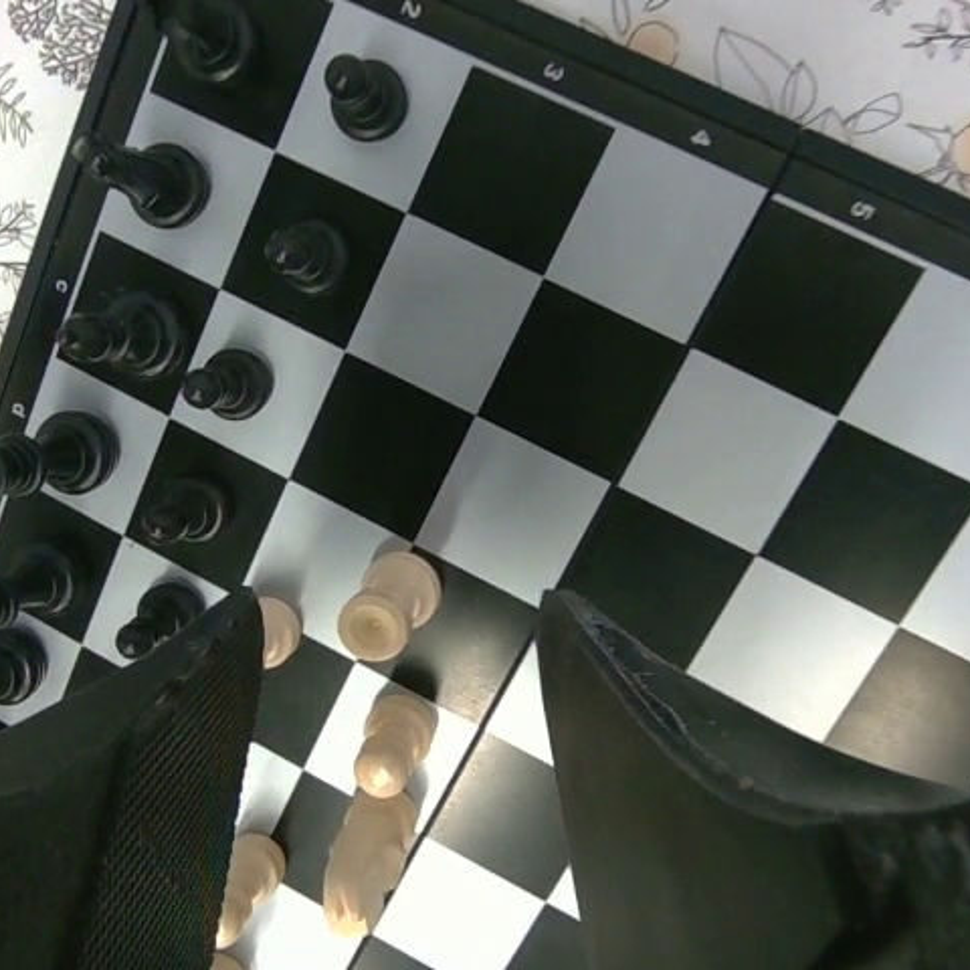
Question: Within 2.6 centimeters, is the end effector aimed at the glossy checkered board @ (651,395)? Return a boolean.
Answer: False

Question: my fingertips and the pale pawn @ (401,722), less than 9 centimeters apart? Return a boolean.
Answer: True

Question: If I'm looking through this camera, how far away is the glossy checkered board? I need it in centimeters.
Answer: Approximately 17.8 centimeters.

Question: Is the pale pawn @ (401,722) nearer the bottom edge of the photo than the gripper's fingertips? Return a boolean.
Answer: True.

